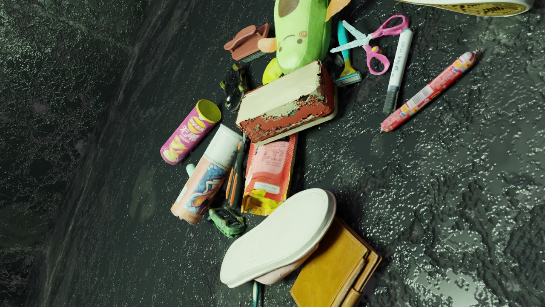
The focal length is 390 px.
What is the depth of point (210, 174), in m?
0.802
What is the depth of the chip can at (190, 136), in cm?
104.7
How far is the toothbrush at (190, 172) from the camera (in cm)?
93.2
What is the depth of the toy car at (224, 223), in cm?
77.0
